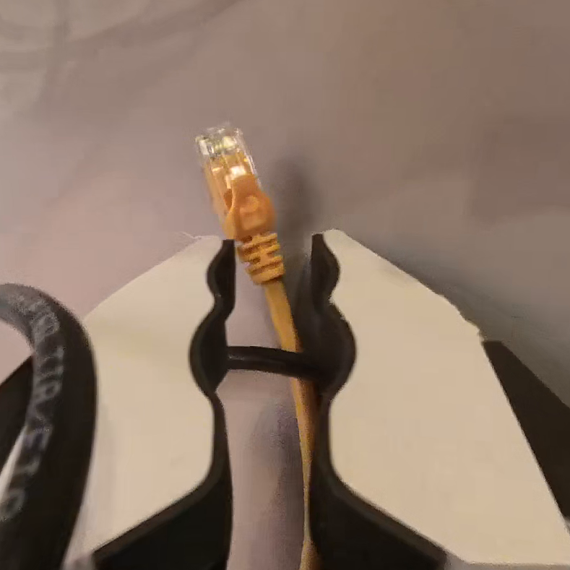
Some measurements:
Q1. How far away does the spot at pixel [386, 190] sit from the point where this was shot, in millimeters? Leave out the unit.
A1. 146

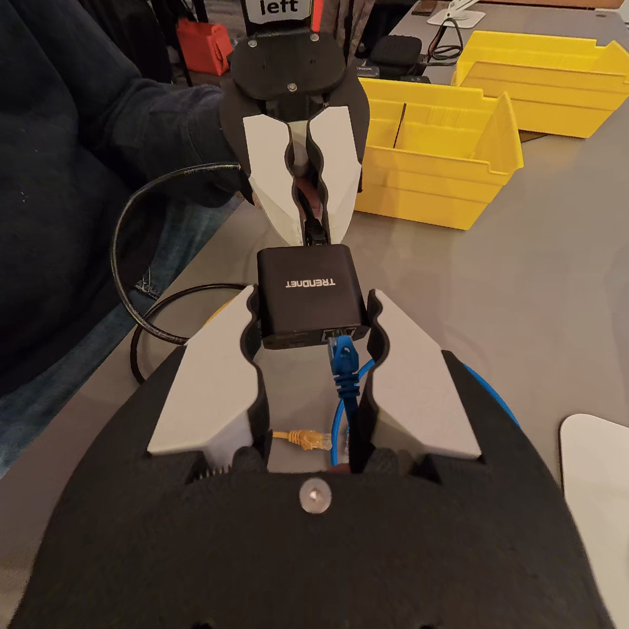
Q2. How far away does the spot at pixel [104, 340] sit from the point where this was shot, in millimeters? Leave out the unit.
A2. 323

